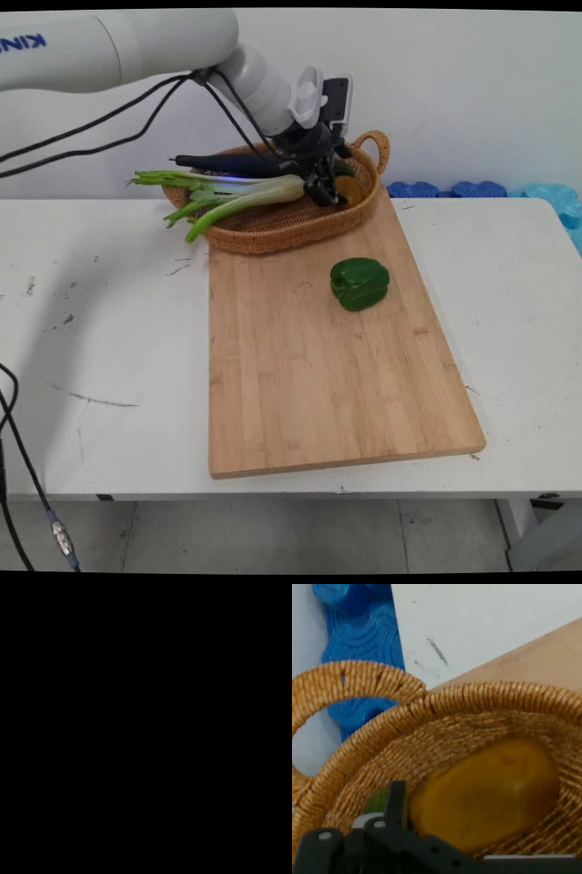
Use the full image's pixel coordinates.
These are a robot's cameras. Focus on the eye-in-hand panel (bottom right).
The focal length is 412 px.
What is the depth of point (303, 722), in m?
0.21
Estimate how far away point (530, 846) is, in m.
0.26
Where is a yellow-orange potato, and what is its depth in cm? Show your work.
Position in the image: (487, 795)
Edges: (462, 759), (502, 842)
Span in the image = sqrt((502 - 462)^2 + (842 - 759)^2) = 92 px
Physical span: about 5.1 cm
Distance = focal length * physical span / span in the image = 412 * 5.1 / 92 = 22.8 cm
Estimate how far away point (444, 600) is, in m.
0.35
